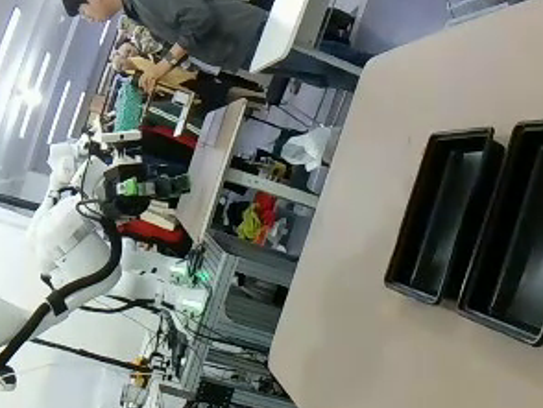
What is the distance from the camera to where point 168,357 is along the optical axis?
2.846 m

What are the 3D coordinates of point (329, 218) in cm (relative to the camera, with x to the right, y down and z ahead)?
(9.7, 2.4, 111.7)

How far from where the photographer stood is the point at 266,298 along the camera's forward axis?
3.062 m

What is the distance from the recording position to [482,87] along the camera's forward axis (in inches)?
29.70

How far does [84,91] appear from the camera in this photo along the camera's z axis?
702.3 cm

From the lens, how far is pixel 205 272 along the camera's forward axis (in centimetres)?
287.3

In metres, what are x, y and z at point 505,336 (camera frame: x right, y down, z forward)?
(0.208, 0.113, 0.561)

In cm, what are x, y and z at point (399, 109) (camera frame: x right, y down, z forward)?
(18.9, -14.3, 98.1)

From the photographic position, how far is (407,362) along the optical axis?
2.329 feet

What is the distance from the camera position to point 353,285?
930mm

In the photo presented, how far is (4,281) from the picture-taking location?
3831 millimetres

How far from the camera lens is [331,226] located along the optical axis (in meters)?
1.103

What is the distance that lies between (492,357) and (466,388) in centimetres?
4.4
